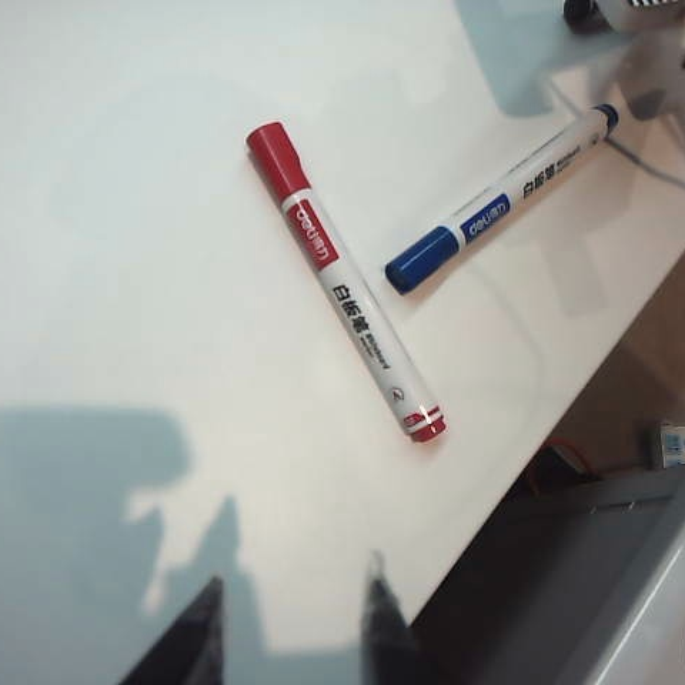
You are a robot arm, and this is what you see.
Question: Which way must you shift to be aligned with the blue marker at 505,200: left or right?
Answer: Right

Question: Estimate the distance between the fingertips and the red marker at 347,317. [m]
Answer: 0.173 metres

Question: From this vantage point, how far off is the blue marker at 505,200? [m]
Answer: 0.286 metres

